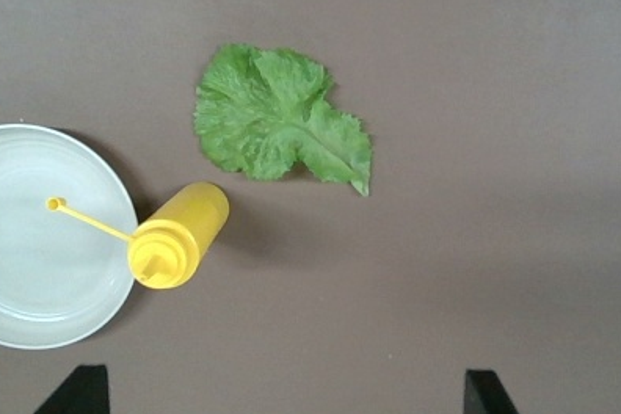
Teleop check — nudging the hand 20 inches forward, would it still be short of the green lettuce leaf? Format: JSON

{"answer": false}

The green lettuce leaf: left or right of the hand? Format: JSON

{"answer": "left"}

